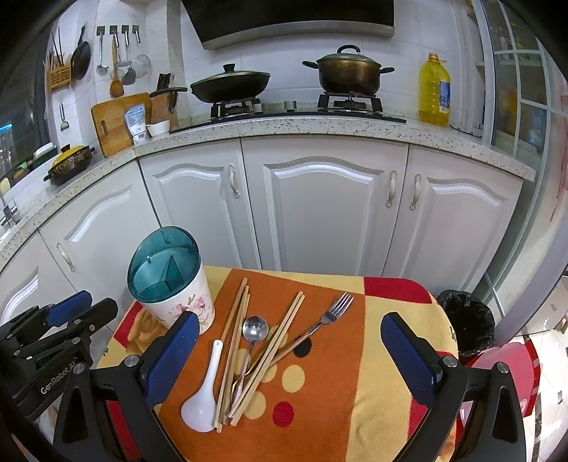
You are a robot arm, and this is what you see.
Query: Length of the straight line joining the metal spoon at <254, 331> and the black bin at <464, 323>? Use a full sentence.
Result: Measured point to point, the metal spoon at <254, 331> and the black bin at <464, 323> are 78.1 cm apart.
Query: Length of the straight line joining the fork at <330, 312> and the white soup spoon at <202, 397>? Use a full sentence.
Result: Measured point to point, the fork at <330, 312> and the white soup spoon at <202, 397> are 23.5 cm apart.
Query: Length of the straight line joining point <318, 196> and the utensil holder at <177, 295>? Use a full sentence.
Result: Measured point to point, point <318, 196> and the utensil holder at <177, 295> are 46.7 cm apart.
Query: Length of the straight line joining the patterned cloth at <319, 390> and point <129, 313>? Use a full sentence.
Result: Measured point to point, the patterned cloth at <319, 390> and point <129, 313> are 38.5 cm apart.
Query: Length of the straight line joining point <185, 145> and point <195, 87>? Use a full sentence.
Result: Measured point to point, point <185, 145> and point <195, 87> are 29.5 cm apart.
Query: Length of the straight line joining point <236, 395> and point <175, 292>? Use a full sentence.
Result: Measured point to point, point <236, 395> and point <175, 292> are 15.7 cm apart.
